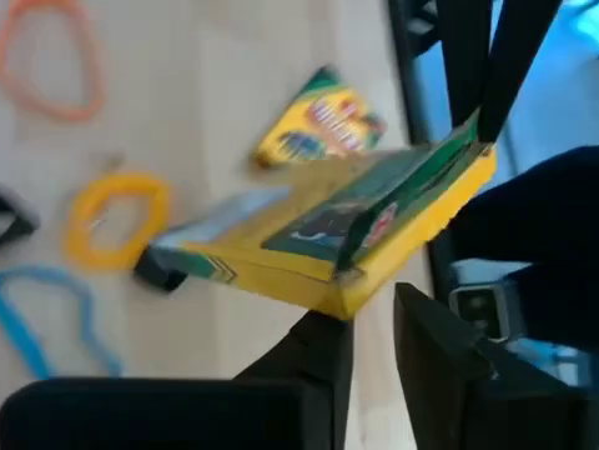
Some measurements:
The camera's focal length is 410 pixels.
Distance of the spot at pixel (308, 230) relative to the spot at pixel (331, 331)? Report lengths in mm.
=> 31
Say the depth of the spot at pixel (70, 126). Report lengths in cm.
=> 21.9
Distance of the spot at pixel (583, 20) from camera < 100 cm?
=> No
